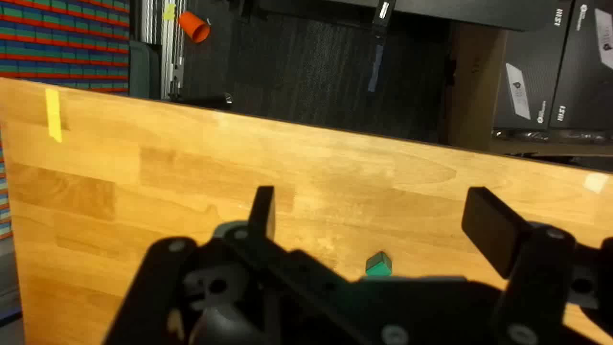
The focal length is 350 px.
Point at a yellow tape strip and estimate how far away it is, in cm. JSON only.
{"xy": [54, 115], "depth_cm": 61.1}
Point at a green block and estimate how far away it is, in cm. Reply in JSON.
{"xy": [379, 264], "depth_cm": 52.8}
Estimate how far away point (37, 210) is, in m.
0.668
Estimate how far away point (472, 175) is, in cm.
49.1
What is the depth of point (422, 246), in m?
0.530
